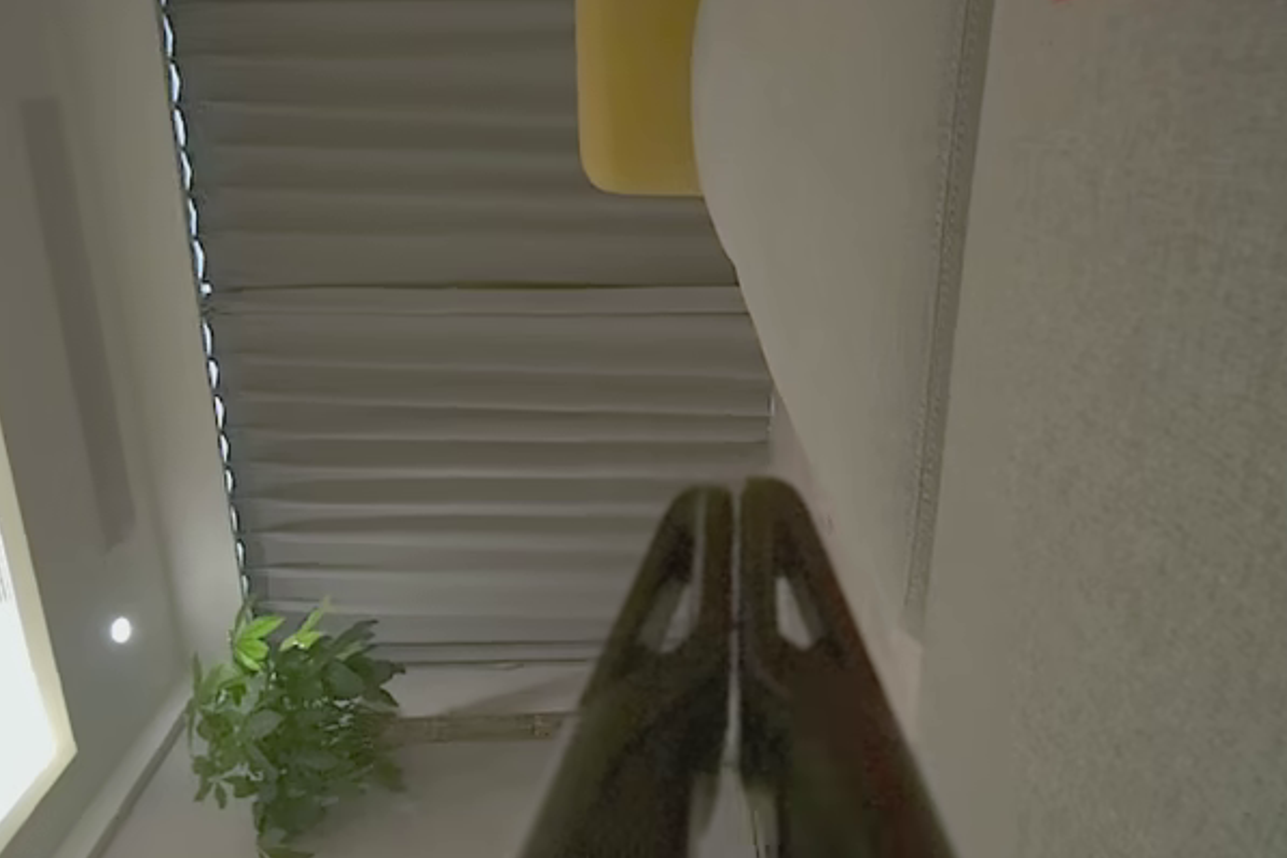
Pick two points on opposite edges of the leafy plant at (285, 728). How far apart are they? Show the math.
Real size ≈ 70.9 cm
Edge pixels: (199, 792), (382, 658)
Size in the image = √((382 − 199)² + (792 − 658)²) = 227 px
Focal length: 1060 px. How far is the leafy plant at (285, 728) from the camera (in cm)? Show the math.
Distance = focal length × real size ÷ size in the image = 1060 × 70.9 ÷ 227 = 331.1 cm
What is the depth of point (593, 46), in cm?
264.9
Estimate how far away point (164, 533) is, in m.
3.90
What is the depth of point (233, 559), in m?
3.96
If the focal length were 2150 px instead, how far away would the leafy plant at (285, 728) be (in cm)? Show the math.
Distance = focal length × real size ÷ size in the image = 2150 × 70.9 ÷ 227 = 671.5 cm
